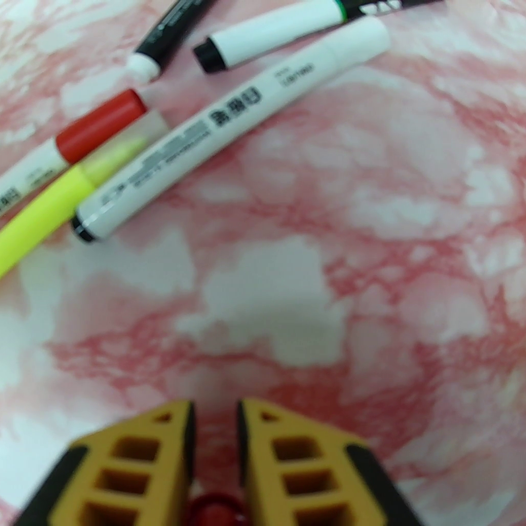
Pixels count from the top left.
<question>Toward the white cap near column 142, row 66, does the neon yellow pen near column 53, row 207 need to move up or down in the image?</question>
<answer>up</answer>
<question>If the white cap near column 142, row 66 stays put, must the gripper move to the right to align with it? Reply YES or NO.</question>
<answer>NO.</answer>
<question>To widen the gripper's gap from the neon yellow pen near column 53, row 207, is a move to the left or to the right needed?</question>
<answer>right</answer>
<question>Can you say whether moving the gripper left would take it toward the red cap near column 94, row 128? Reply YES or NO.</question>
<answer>YES.</answer>
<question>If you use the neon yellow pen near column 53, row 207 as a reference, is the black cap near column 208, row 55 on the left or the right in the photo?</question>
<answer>right</answer>
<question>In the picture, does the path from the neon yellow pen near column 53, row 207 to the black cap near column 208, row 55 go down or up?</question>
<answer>up</answer>
